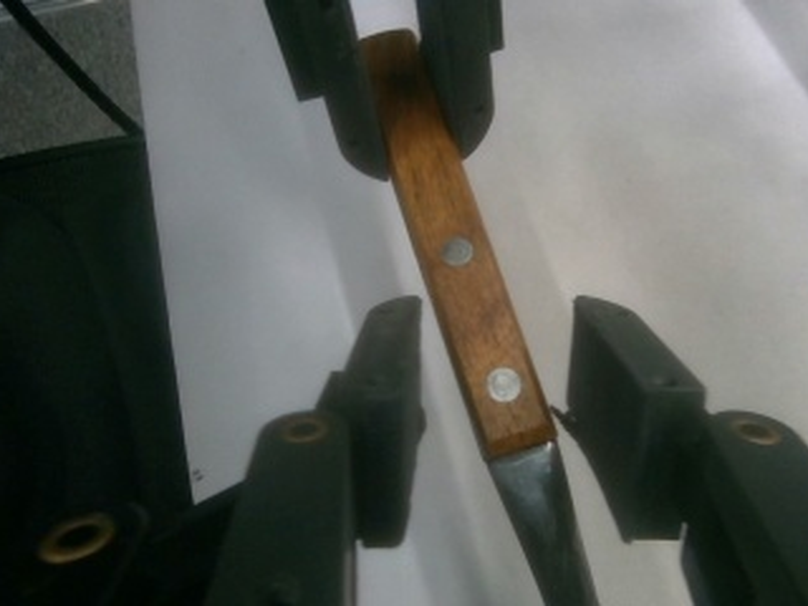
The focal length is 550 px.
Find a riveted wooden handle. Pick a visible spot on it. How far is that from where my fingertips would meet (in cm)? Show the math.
Where the fingertips would meet: at (489, 335), depth ≈ 11.2 cm
Riveted wooden handle: at (453, 246), depth ≈ 10.3 cm
Forward = object depth - fingertip depth = 10.3 - 11.2 = -0.9 cm
Right of the fingertips ≈ -0.7 cm
Down from the fingertips ≈ -1.7 cm
Distance = √(forward² + right² + down²) = √((-0.9)² + (-0.7)² + (-1.7)²) = 2.0 cm
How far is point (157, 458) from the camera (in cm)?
18.2
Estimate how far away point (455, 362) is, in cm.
9.6
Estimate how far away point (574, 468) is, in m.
0.14
